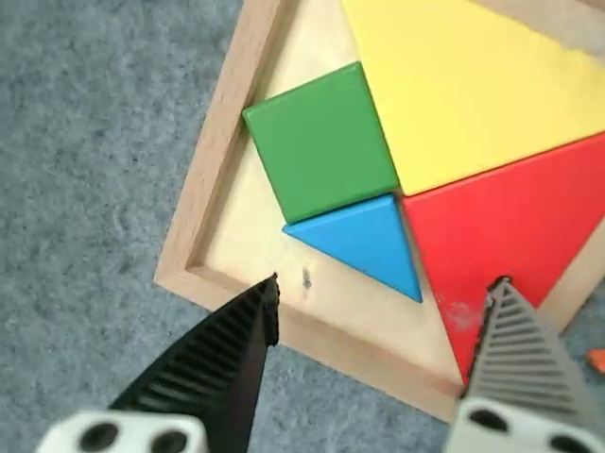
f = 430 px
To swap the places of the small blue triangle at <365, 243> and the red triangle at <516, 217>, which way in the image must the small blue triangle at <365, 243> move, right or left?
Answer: right
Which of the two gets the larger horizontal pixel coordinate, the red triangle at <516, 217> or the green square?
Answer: the red triangle
